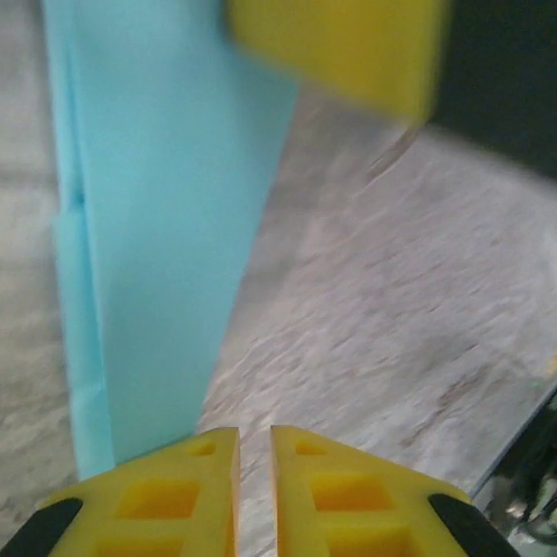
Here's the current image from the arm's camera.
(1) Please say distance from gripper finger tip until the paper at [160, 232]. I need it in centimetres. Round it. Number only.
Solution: 5
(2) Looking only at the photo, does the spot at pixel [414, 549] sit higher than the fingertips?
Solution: no
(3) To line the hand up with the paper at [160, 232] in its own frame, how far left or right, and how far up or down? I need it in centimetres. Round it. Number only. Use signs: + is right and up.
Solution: (-2, 4)
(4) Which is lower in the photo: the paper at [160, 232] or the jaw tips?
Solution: the jaw tips
